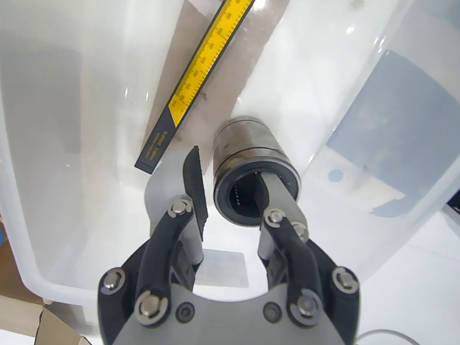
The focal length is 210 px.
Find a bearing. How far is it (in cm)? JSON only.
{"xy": [250, 145], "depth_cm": 12.6}
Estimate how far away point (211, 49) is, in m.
0.13
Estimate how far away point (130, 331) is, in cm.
5.4
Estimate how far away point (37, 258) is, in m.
0.11
